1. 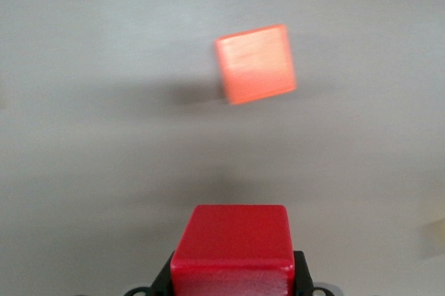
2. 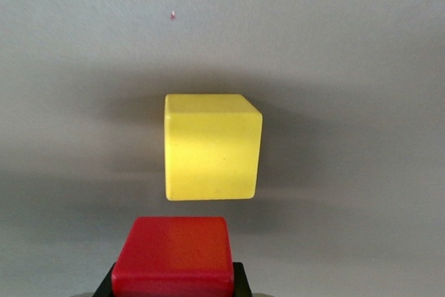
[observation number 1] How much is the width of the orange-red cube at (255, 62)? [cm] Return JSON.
{"result_cm": 5.7}
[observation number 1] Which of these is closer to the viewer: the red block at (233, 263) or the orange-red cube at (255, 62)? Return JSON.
{"result": "red block"}
